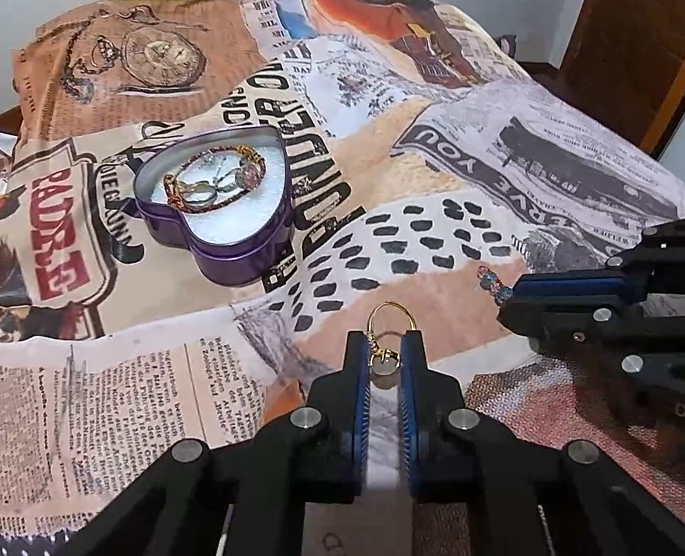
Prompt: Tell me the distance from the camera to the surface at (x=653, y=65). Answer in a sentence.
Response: The distance between the lens and the surface at (x=653, y=65) is 45.2 inches.

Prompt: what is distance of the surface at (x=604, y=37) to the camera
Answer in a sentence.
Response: The surface at (x=604, y=37) has a depth from the camera of 53.1 inches.

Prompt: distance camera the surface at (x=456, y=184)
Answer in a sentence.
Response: The picture puts the surface at (x=456, y=184) at a depth of 8.0 inches.

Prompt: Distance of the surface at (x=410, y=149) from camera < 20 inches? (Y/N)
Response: Y

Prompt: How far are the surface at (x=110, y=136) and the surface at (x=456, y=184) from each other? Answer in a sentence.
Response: The distance from the surface at (x=110, y=136) to the surface at (x=456, y=184) is 15.3 inches.

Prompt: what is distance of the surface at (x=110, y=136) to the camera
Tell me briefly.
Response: The depth of the surface at (x=110, y=136) is 14.5 inches.

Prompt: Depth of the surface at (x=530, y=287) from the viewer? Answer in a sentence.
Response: The range from the camera to the surface at (x=530, y=287) is 5.9 inches.

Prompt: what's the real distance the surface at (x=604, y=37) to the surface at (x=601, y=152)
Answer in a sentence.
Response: The surface at (x=604, y=37) and the surface at (x=601, y=152) sit about 74.4 inches from each other.

